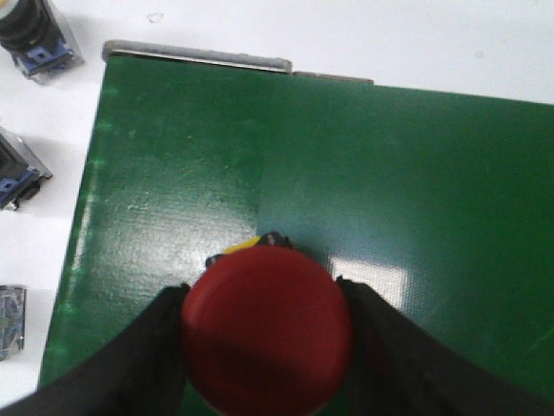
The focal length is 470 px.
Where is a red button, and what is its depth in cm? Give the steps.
Position in the image: (267, 320)
Edge pixels: (181, 336), (351, 336)
Span in the image = 351 - 181 = 170 px
Physical span ≈ 3.9 cm
Distance from the camera = focal length * physical span / span in the image = 470 * 3.9 / 170 = 10.8 cm
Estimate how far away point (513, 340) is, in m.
0.17
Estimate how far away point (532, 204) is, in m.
0.17
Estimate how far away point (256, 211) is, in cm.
18.1
